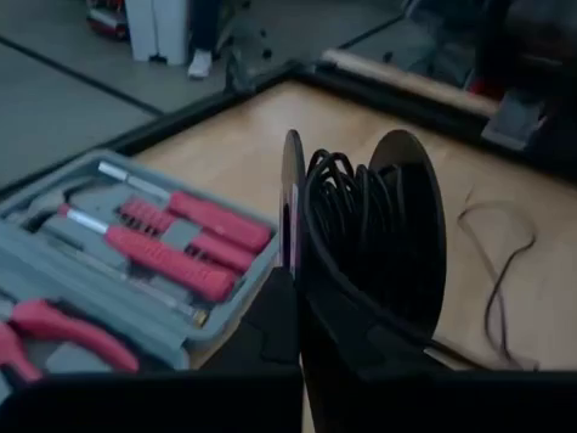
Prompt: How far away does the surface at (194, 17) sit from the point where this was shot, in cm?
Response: Approx. 243.9 cm

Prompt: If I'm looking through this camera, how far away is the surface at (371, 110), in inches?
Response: Approx. 22.0 in

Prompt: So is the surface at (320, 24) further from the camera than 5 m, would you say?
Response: Nope

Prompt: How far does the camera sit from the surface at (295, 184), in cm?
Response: Approx. 11.8 cm

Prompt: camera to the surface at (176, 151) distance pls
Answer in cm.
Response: Approx. 41.9 cm

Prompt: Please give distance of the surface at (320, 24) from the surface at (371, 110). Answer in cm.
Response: Approx. 310.5 cm

